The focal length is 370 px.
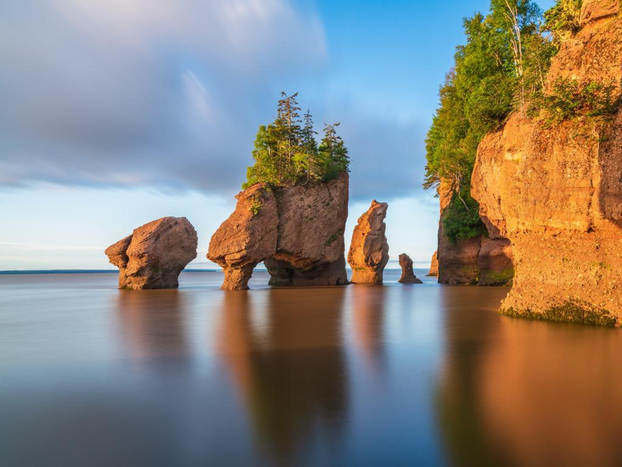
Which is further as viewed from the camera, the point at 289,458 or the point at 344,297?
the point at 344,297

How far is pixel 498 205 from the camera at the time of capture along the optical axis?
26.8 metres

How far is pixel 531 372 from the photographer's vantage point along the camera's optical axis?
7406mm

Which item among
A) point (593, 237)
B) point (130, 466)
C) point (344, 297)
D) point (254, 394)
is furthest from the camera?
point (344, 297)

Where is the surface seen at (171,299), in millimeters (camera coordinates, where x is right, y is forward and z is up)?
(-9577, 25344, -4528)

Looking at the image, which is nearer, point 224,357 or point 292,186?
point 224,357

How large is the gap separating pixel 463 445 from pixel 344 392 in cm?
225

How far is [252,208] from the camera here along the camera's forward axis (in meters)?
30.4

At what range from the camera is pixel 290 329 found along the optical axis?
12.5 m

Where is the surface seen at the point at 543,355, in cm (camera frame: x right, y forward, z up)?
(546, 864, -285)

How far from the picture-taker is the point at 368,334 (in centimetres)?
1201

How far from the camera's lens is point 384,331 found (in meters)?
12.7

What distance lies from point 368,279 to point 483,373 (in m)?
40.5

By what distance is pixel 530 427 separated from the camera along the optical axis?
15.8 ft

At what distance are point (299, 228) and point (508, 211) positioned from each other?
20.9 metres

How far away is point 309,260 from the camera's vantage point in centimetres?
3600

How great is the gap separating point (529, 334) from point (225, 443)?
9876 mm

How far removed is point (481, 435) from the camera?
462cm

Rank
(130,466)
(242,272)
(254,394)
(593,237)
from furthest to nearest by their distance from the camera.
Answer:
(242,272) → (593,237) → (254,394) → (130,466)

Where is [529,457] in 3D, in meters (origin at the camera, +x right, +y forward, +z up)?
(2.40, 4.05, -2.46)

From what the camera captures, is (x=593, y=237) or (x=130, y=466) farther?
(x=593, y=237)

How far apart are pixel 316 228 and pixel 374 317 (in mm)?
19934

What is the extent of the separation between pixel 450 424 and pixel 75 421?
5.23 meters
